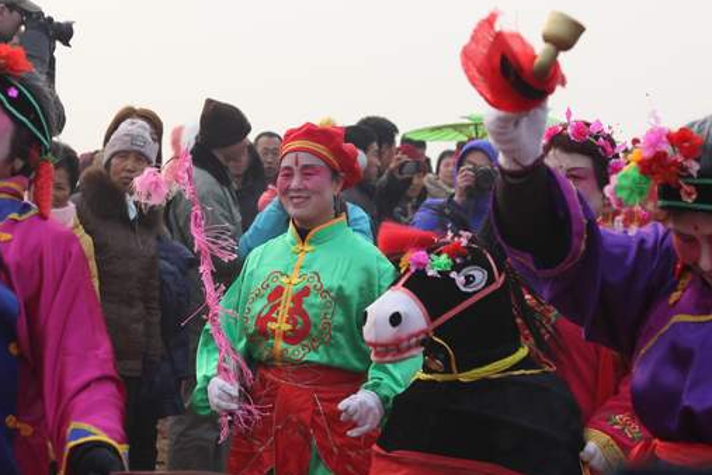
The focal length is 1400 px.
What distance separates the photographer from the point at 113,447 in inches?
149

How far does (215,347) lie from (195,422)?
2660mm

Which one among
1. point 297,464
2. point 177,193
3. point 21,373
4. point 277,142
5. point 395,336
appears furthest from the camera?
point 277,142

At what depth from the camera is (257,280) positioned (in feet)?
20.5

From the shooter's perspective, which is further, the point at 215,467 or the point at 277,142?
the point at 277,142

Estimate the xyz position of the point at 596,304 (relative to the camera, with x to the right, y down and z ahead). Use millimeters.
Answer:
(631, 175, 3758)

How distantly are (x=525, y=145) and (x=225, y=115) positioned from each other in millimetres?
5710

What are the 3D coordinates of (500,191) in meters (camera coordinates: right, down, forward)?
(0.36, -0.12, 3.56)

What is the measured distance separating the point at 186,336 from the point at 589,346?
3.83 m

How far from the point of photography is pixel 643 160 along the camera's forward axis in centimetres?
351

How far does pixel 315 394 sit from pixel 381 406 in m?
0.39

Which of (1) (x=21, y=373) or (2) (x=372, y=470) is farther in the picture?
(2) (x=372, y=470)

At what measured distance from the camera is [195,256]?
8.41m

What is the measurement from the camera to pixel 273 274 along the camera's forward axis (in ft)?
20.3

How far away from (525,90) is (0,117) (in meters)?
1.81

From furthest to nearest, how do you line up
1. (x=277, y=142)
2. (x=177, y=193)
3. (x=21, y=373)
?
(x=277, y=142) > (x=177, y=193) > (x=21, y=373)

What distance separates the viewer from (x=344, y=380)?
19.4 feet

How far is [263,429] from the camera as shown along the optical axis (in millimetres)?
5935

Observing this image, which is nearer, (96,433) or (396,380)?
(96,433)

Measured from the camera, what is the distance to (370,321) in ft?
16.2

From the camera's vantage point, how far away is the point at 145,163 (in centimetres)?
766

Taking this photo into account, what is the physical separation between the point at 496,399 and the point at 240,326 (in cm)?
165

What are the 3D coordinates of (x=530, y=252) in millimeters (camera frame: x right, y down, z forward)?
(444, 37, 3630)
